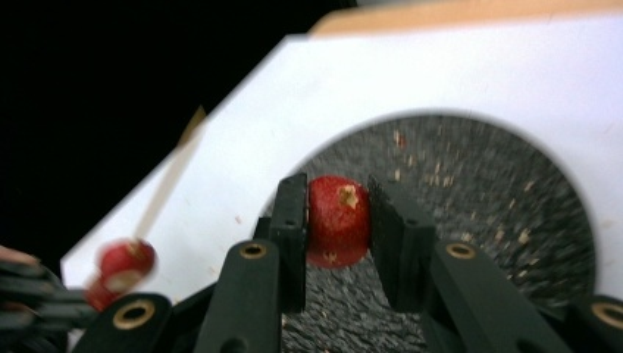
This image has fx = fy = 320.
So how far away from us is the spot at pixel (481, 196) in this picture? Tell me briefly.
The depth of the spot at pixel (481, 196) is 18.9 cm.

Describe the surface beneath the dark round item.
It is a plain white surface, like a tabletop.

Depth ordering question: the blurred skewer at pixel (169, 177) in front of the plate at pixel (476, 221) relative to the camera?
no

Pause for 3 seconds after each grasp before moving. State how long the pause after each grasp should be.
3 seconds

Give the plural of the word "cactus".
Cacti or cactuses

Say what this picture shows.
Black gripper fingers hold a rounded red piece of food above a dark speckled round surface, with more red pieces blurred at the left.

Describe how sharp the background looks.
Blurry and out of focus

